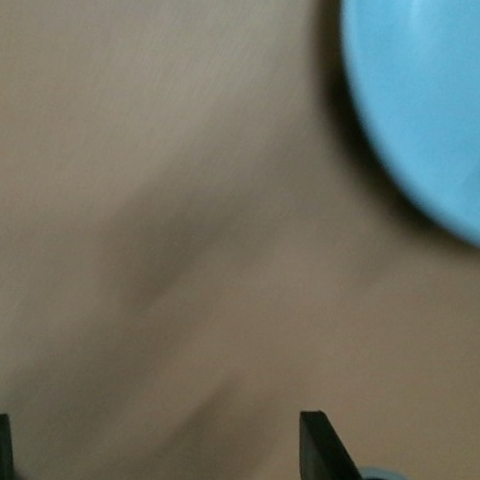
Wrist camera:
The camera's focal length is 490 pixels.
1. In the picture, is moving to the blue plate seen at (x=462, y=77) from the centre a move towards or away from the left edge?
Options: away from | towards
away from
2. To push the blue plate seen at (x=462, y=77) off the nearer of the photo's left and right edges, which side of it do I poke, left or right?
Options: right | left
left
